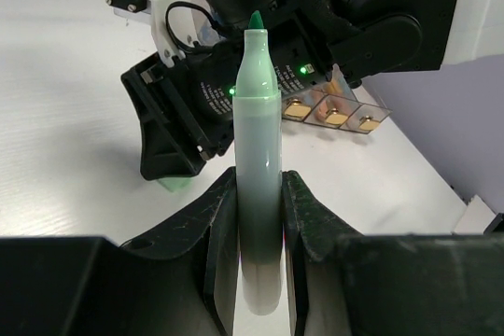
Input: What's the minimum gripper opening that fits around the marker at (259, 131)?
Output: Approx. 1.5 cm.
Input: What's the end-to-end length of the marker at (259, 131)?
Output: Approx. 9.9 cm.
